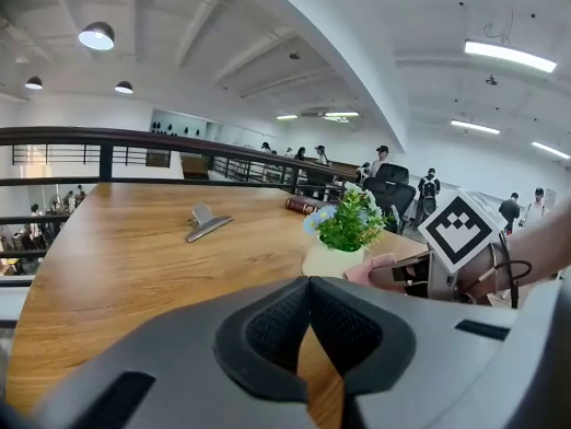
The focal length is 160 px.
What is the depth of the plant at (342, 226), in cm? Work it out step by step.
Actual size ≈ 11.4 cm
Edges: (324, 242), (375, 200)
Size in the image = √((375 − 324)² + (242 − 200)²) = 66 px
Distance from the camera = focal length × actual size / size in the image = 160 × 11.4 / 66 = 27.6 cm
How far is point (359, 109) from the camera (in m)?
4.81
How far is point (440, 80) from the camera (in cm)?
256.2
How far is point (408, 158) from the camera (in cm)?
472.1
